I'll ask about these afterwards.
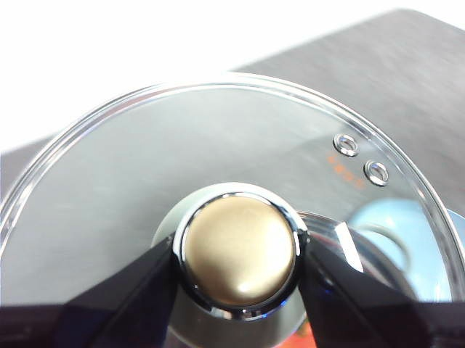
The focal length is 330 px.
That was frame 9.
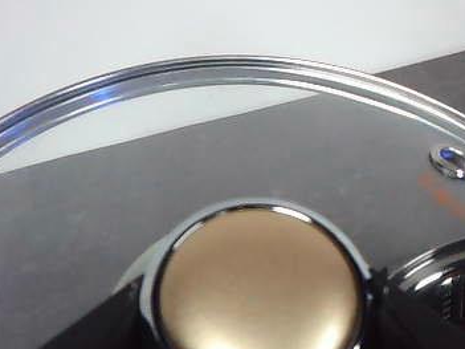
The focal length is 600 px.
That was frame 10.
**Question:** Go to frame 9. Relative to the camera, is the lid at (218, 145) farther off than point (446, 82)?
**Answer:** nope

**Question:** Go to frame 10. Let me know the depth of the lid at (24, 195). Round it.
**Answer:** 85 centimeters

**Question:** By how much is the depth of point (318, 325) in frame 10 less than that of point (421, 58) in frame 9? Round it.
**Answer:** 74 centimeters

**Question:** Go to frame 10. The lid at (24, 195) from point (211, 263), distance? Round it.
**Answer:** 79 centimeters

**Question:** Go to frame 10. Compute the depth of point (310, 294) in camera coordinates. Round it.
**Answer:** 10 centimeters

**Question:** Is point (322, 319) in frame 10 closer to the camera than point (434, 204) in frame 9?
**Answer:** yep

